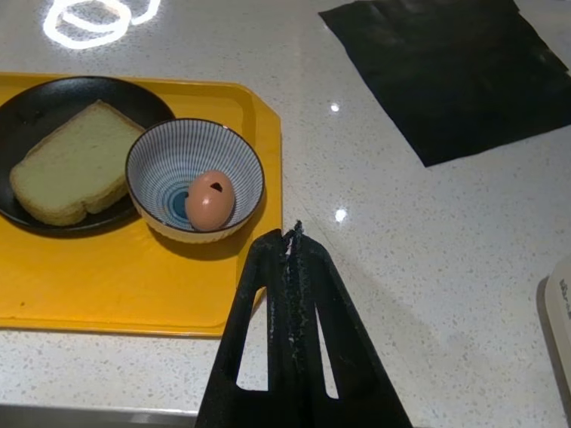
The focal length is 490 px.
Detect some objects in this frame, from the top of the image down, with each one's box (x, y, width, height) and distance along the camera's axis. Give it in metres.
1. bread slice: [10, 101, 133, 125]; 0.449 m
2. patterned bowl: [126, 118, 138, 125]; 0.430 m
3. brown egg: [185, 170, 50, 61]; 0.402 m

